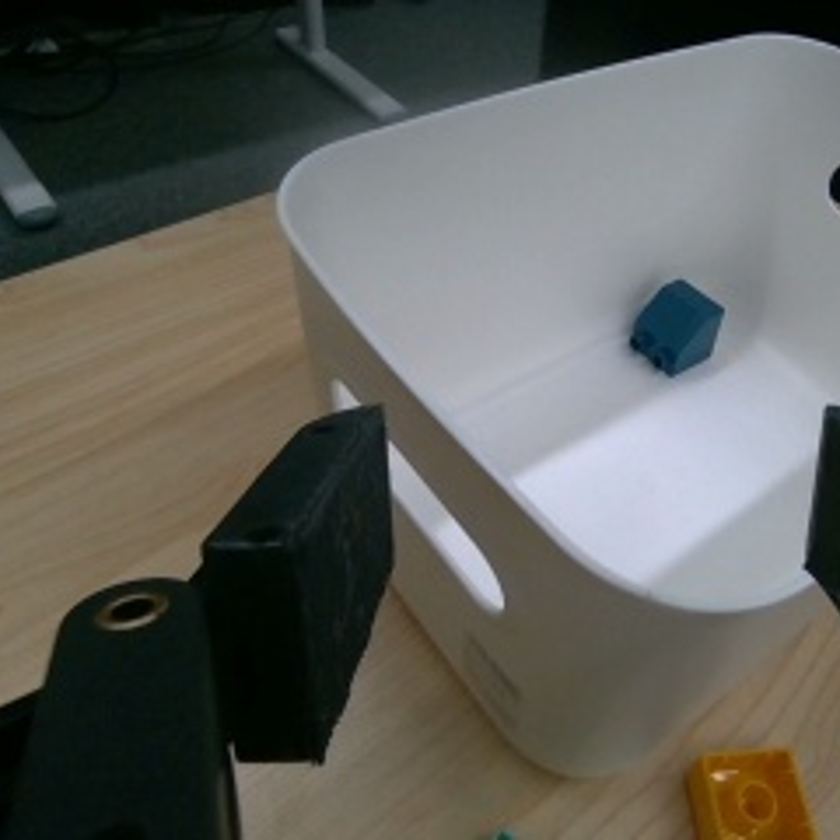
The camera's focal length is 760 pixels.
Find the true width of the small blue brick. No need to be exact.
4 cm.
